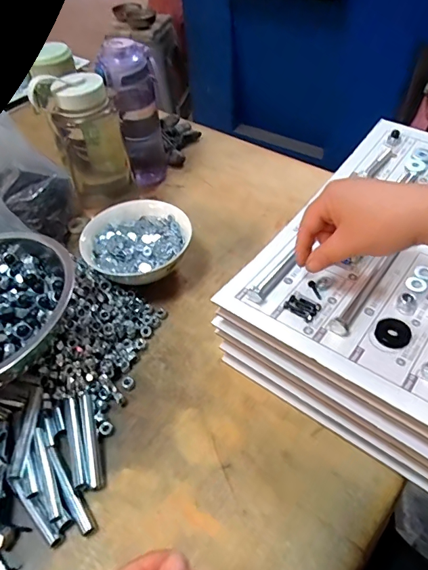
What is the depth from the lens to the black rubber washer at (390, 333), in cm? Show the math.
Edge pixels: (373, 333), (411, 333)
Actual size across the line of sight ≈ 3.4 cm
Apparent size = 411 - 373 = 38 px
Focal length ≈ 420 px
Distance from the camera = focal length * actual size / apparent size = 420 * 3.4 / 38 = 37.6 cm
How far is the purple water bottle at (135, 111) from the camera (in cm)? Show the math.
Edge pixels: (109, 37), (162, 181)
Actual size across the line of sight ≈ 24.0 cm
Apparent size = sqrt((162 - 109)^2 + (181 - 37)^2) = 153 px
Distance from the camera = focal length * actual size / apparent size = 420 * 24.0 / 153 = 65.9 cm
